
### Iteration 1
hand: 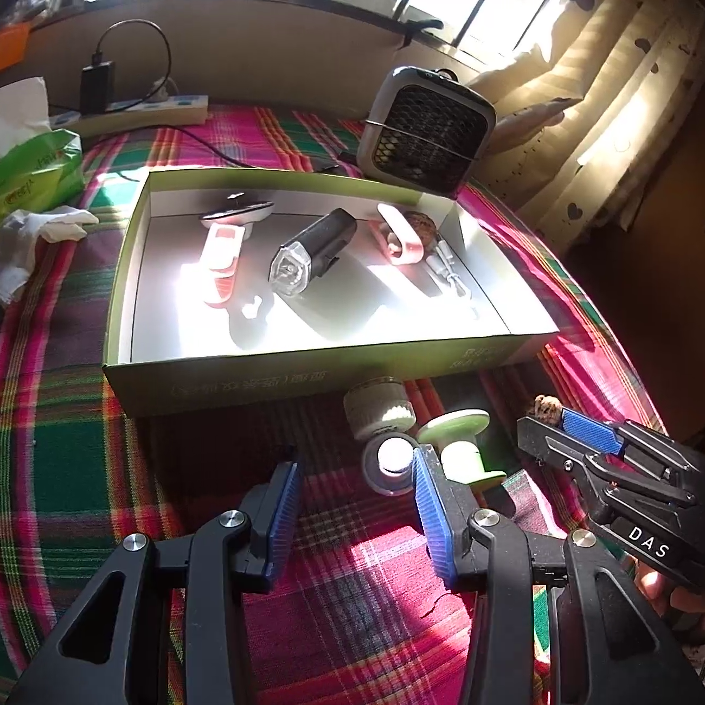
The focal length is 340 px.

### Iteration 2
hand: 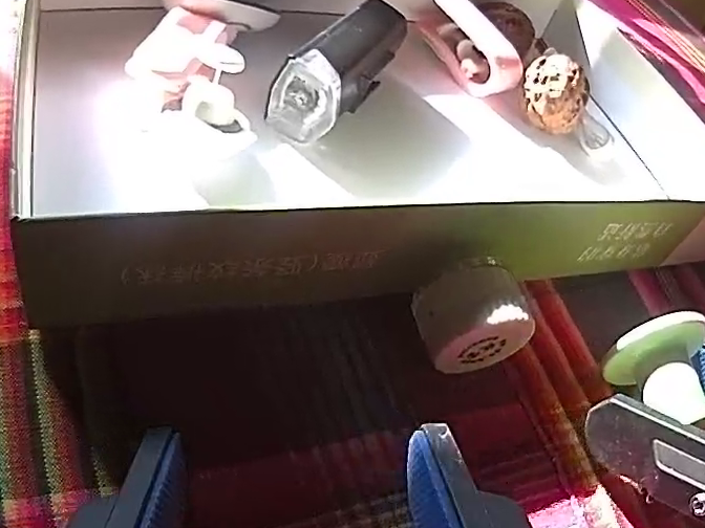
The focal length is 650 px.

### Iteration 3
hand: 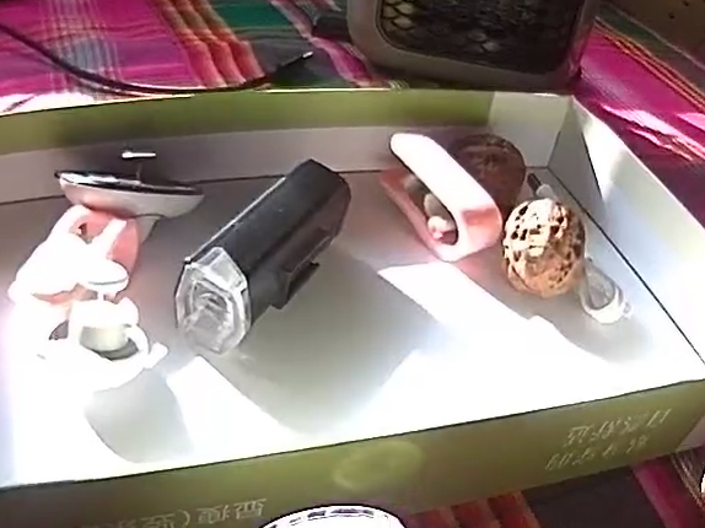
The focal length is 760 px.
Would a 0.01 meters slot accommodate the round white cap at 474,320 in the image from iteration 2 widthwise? no
